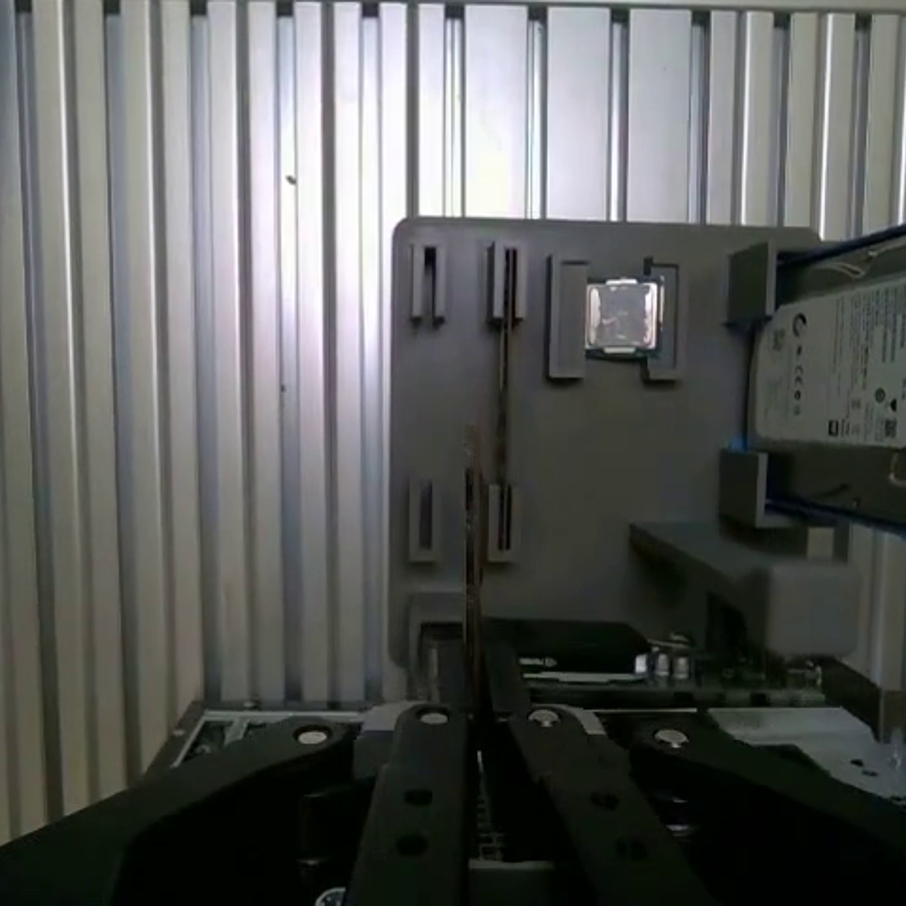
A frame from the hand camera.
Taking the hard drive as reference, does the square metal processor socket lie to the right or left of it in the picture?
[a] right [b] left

[b]

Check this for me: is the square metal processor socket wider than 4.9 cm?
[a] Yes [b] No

[b]

